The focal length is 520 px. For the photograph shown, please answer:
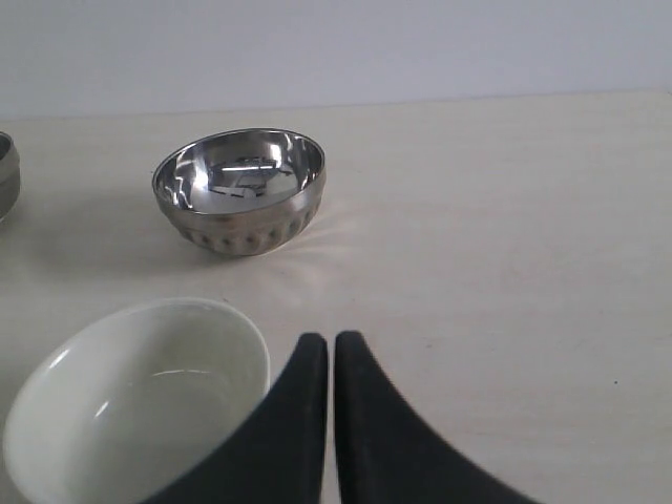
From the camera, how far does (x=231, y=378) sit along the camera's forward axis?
1.003 ft

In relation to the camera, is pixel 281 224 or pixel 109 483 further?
pixel 281 224

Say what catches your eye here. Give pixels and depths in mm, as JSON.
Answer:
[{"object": "dimpled steel bowl", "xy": [239, 189], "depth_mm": 442}, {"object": "white bowl", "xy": [138, 399], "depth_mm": 310}]

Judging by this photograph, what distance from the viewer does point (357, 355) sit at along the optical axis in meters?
0.103

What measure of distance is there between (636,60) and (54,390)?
0.687 meters

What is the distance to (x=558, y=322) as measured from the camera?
0.350 m

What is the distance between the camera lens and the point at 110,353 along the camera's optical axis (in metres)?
0.302

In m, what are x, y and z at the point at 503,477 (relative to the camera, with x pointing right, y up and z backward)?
(0.086, -0.126, -0.267)

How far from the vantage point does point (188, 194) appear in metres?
0.435

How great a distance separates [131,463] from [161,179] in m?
0.214

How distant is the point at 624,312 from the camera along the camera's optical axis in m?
0.354

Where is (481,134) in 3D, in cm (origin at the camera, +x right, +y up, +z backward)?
(16.6, 10.9, -58.5)

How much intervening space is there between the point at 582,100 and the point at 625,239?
11.52 inches

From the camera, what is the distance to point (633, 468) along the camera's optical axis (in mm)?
266

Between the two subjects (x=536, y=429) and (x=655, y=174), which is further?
(x=655, y=174)

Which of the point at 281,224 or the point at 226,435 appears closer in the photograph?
the point at 226,435

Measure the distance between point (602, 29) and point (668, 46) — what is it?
0.086m

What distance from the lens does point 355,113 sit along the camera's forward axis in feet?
2.153
